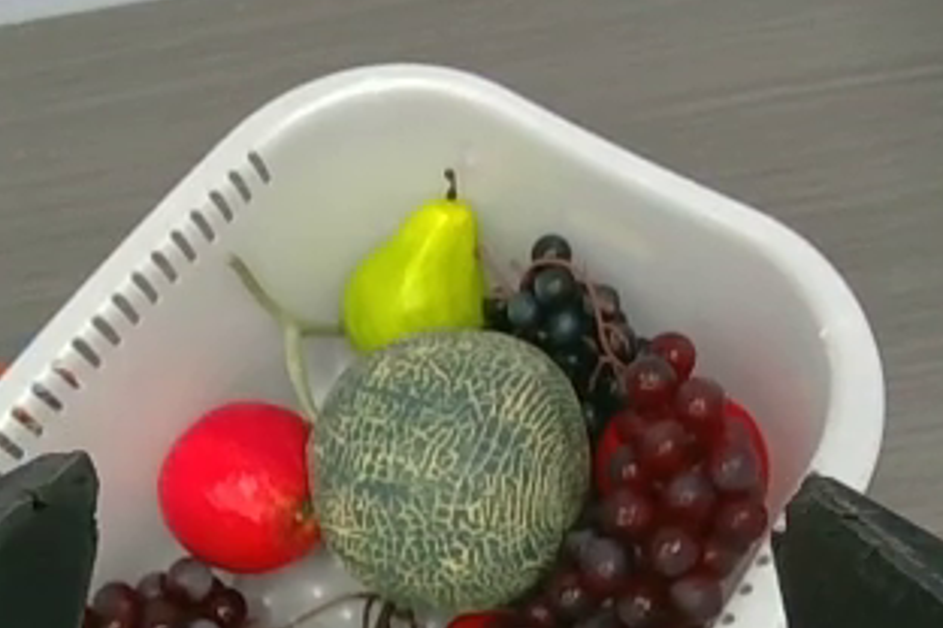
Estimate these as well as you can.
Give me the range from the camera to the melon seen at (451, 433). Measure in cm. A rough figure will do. The melon seen at (451, 433) sits about 45 cm away.
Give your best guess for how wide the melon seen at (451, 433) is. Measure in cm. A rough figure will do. It's about 11 cm across.
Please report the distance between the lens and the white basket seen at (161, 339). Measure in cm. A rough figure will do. Around 50 cm.
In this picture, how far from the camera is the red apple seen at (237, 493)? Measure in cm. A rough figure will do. 50 cm.
